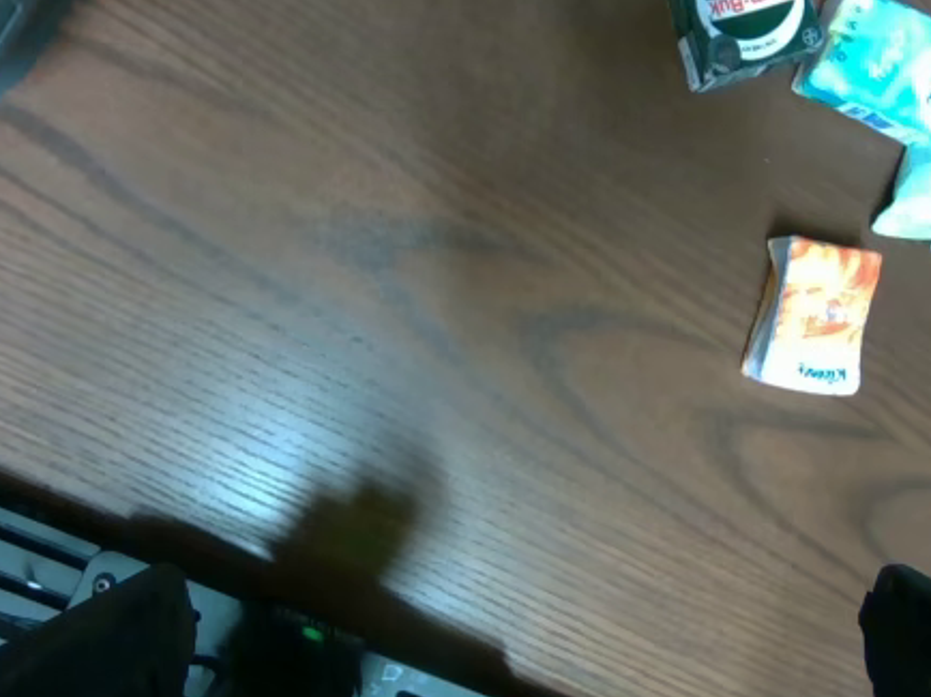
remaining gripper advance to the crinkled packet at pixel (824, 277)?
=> 247 mm forward.
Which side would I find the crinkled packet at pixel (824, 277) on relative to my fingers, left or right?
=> It's right for the crinkled packet at pixel (824, 277).
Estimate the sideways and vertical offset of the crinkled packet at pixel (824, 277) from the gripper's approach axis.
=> It's 145 mm right and 38 mm down in the gripper's frame.
